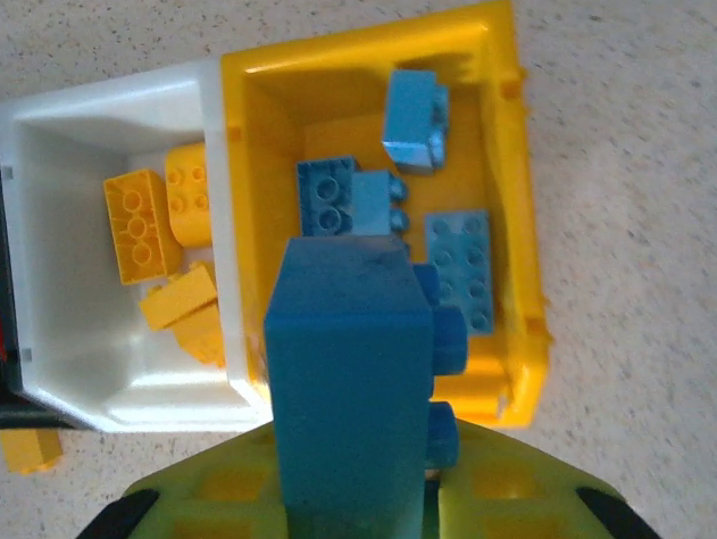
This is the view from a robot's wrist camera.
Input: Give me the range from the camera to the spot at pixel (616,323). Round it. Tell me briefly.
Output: The z-distance from the camera to the spot at pixel (616,323) is 23 centimeters.
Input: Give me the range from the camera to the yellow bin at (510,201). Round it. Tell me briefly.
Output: The z-distance from the camera to the yellow bin at (510,201) is 17 centimeters.
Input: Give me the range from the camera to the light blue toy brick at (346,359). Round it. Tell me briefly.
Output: The z-distance from the camera to the light blue toy brick at (346,359) is 5 centimeters.
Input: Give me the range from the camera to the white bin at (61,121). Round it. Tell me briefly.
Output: The z-distance from the camera to the white bin at (61,121) is 22 centimeters.
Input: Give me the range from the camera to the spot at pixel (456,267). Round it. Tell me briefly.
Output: The z-distance from the camera to the spot at pixel (456,267) is 22 centimeters.
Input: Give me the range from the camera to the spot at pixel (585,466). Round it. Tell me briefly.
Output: The z-distance from the camera to the spot at pixel (585,466) is 24 centimeters.
